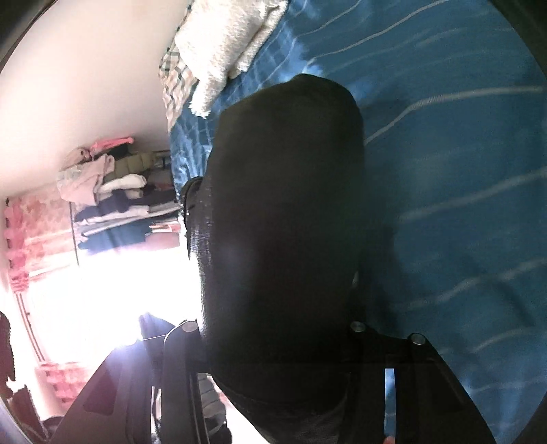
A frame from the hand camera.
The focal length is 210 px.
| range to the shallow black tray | not visible |
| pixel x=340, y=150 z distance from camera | 9.0 cm |
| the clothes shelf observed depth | 132.7 cm |
